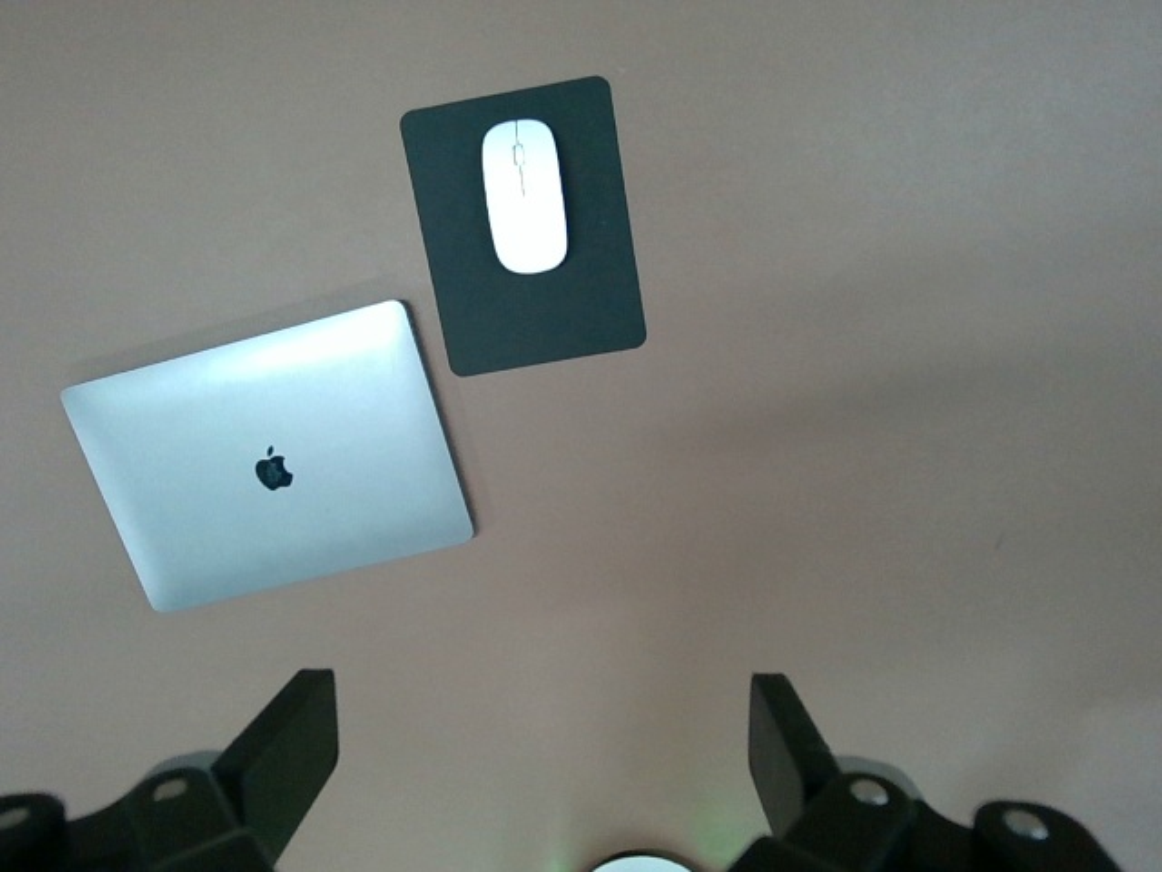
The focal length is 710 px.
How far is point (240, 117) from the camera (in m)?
0.543
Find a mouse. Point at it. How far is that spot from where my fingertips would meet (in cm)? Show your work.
Where the fingertips would meet: at (542, 710), depth ≈ 16.4 cm
Mouse: at (518, 153), depth ≈ 53.0 cm
Ahead = object depth - fingertip depth = 53.0 - 16.4 = 36.6 cm
Right of the fingertips ≈ -4.1 cm
Down from the fingertips ≈ -28.1 cm
Distance = √(ahead² + right² + down²) = √(36.6² + (-4.1)² + (-28.1)²) = 46.3 cm
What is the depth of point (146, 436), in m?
0.594
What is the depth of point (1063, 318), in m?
0.576
